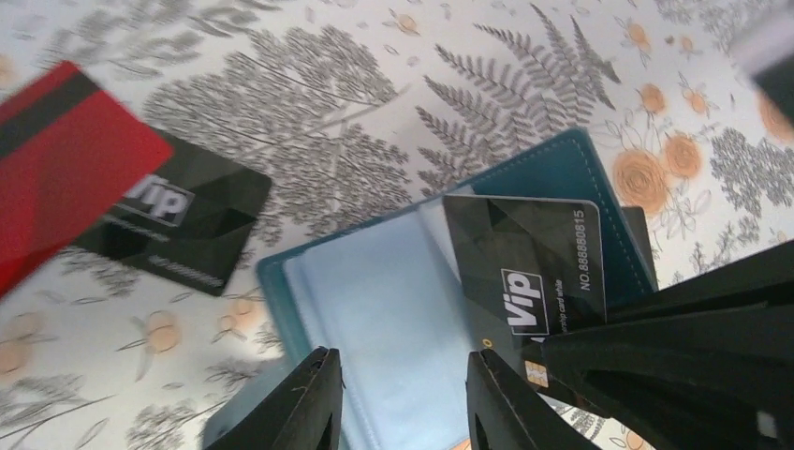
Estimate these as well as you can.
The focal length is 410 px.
Between the red card seen at (80, 150) and the card holder seen at (362, 288), which sits farther from the robot's fingertips?
The red card
Would a straight-line move of 11 inches from the gripper's fingertips be enough to reach the black Vip card seen at (174, 229)? (yes/no)
Yes
